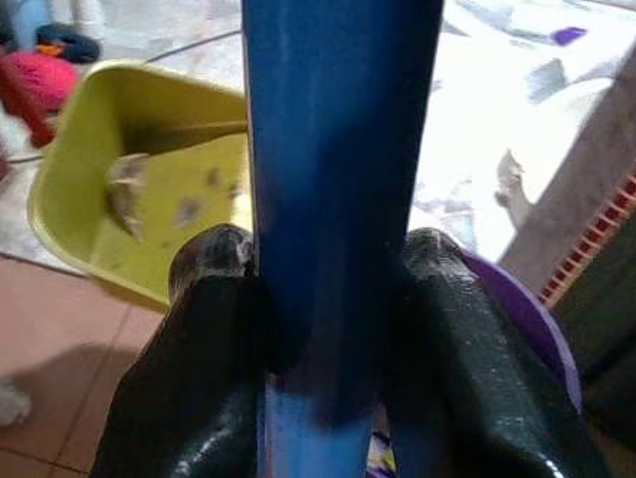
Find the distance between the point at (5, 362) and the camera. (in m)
~0.84 meters.
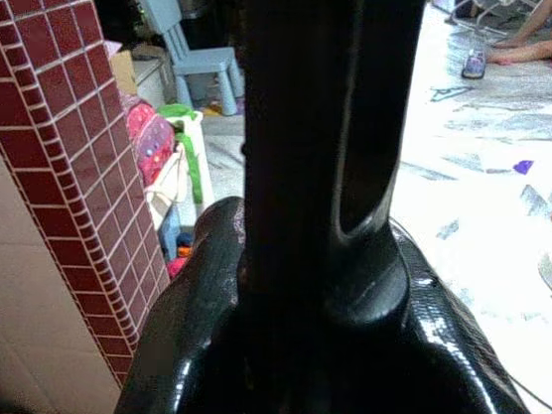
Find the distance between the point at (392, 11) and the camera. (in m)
~0.06 meters.
